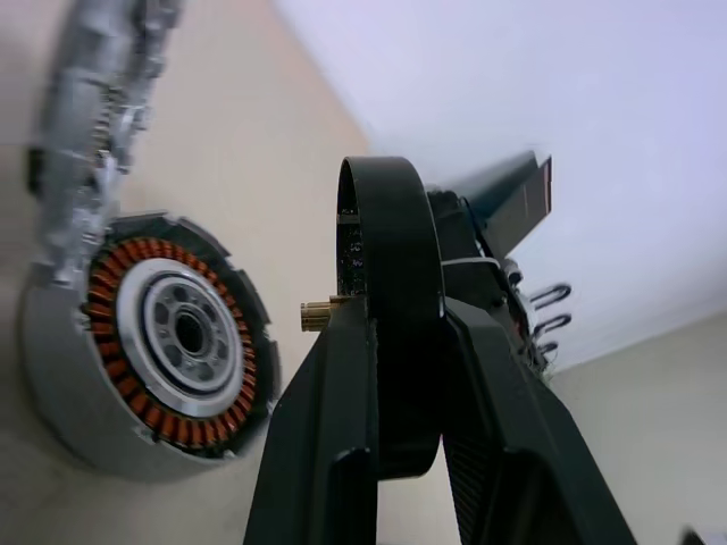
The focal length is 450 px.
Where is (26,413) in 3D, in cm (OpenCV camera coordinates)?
(-8.8, 3.7, 11.6)

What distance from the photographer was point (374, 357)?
0.068 m

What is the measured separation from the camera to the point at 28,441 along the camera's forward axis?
113mm

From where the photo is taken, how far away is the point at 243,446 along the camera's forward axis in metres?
0.158

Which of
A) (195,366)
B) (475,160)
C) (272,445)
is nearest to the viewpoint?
(272,445)

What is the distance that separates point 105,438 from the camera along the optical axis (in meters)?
0.123

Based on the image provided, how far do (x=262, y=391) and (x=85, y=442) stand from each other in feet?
0.227

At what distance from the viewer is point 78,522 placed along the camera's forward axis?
0.116 m

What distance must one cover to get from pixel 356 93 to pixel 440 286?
25.55 inches

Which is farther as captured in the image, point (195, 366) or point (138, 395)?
point (195, 366)

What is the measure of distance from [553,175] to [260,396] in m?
0.827

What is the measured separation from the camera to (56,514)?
4.40 inches

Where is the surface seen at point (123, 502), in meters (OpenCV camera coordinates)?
(-0.070, 0.067, 0.130)

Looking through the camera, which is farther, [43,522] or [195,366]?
[195,366]

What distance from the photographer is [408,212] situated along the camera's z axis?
88 mm

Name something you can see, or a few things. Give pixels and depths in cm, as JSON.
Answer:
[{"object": "housing", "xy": [68, 376], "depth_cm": 11.7}]

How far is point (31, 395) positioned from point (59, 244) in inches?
1.87

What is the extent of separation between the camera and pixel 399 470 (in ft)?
0.281
